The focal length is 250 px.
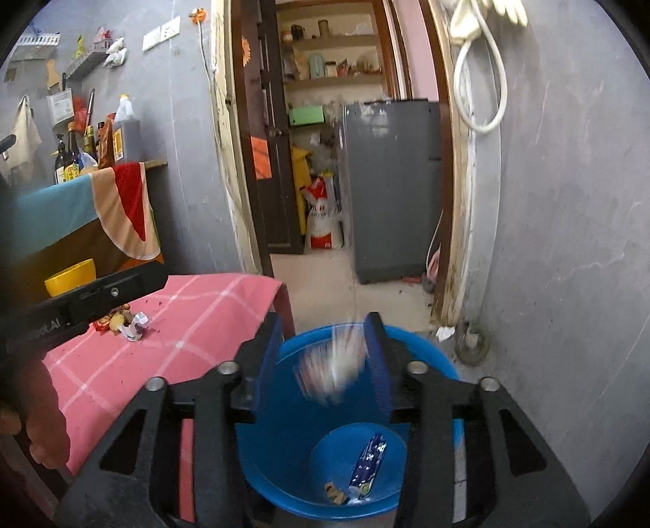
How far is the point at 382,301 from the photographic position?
107.3 centimetres

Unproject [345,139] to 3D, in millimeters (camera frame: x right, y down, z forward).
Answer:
(98, -475, 924)

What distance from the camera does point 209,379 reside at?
0.209 feet

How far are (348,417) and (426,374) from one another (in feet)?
1.439

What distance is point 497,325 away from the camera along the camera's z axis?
643mm

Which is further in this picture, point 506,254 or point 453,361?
point 453,361

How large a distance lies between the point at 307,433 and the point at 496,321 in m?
0.671

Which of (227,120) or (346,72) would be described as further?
(346,72)

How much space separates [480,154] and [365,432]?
30.07 inches

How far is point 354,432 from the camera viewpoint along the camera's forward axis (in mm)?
399

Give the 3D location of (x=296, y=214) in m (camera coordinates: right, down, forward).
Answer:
(-0.154, -0.275, 1.557)

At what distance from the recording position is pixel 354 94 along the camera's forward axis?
5.283 feet

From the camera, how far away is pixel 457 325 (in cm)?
80.4

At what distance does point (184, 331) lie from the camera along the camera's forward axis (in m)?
0.231

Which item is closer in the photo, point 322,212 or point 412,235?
point 412,235

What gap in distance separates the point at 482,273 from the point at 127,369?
92.3cm

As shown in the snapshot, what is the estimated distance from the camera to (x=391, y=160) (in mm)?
951
